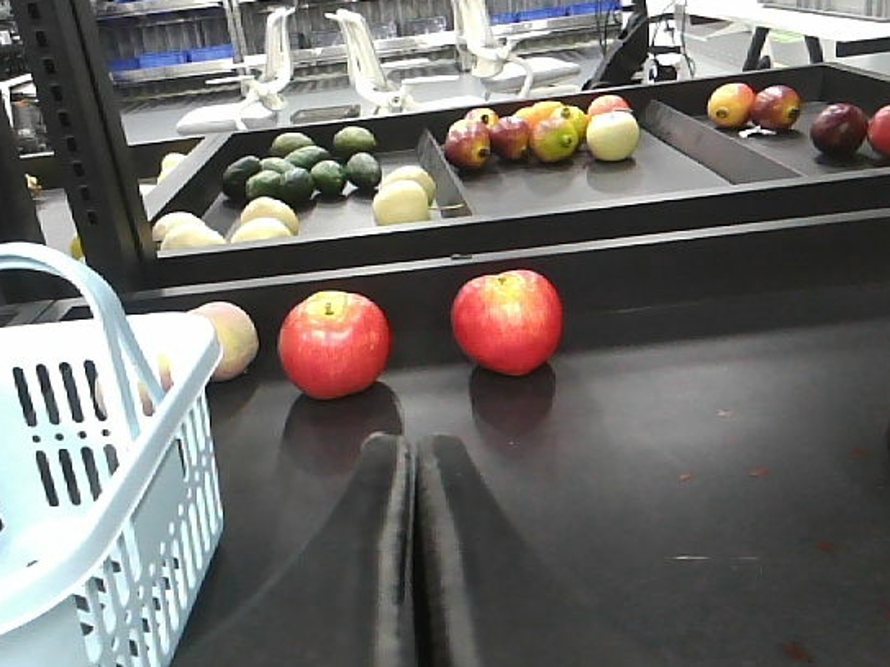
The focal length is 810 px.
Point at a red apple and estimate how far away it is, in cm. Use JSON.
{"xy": [507, 317], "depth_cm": 68.7}
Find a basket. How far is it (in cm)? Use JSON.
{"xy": [56, 502], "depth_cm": 58.8}
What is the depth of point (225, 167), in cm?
148.8
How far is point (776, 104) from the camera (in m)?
1.35
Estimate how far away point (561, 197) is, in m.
1.20
